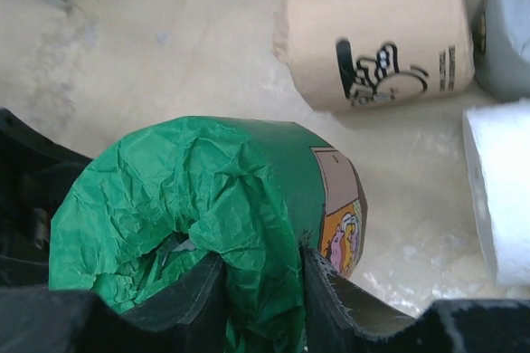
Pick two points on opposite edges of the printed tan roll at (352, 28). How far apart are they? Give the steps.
Real size ≈ 12.3 cm
Edges: (274, 41), (465, 11)
Apparent size = √((465 − 274)² + (41 − 11)²) = 193 px
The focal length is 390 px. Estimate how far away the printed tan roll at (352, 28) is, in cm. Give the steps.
Depth = focal length × real size / apparent size = 390 × 12.3 / 193 = 24.9 cm
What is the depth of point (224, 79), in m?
0.397
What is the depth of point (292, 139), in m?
0.164
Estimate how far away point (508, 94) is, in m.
0.263
